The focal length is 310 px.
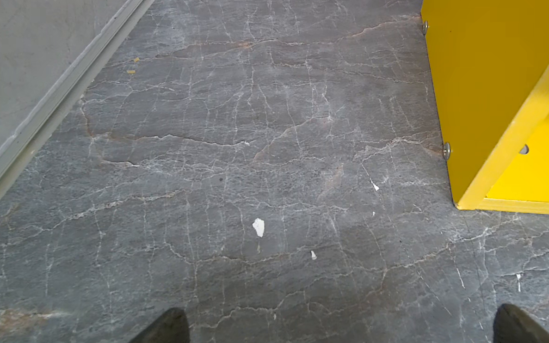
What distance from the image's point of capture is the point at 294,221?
0.586ft

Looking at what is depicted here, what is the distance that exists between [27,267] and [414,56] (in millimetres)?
277

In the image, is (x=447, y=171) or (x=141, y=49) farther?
(x=141, y=49)

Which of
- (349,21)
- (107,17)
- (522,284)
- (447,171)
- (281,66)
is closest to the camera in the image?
(522,284)

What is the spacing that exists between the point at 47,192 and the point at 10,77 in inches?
5.88

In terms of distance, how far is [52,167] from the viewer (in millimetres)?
224

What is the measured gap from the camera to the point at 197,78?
253mm

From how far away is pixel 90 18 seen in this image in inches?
14.56

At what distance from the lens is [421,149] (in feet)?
0.623

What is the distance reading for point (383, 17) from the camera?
27.1 centimetres

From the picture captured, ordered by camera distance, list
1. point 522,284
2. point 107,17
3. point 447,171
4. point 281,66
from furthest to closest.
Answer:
point 107,17 → point 281,66 → point 447,171 → point 522,284

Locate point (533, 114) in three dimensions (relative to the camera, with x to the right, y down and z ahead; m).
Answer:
(0.100, -0.020, 0.101)

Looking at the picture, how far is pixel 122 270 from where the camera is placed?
0.595ft

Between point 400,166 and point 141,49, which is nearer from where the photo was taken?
point 400,166

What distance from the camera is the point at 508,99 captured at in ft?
0.358

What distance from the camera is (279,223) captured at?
0.180m

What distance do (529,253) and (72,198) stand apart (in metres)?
0.259

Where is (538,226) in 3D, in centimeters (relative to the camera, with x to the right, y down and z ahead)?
(15.0, 3.0, 15.2)

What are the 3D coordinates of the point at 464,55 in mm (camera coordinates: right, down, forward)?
(110, -63, 158)

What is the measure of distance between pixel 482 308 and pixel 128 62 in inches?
11.45

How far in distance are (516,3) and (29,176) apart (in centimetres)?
27.2

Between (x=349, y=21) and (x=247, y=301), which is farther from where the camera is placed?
(x=349, y=21)

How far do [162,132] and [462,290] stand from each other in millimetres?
203
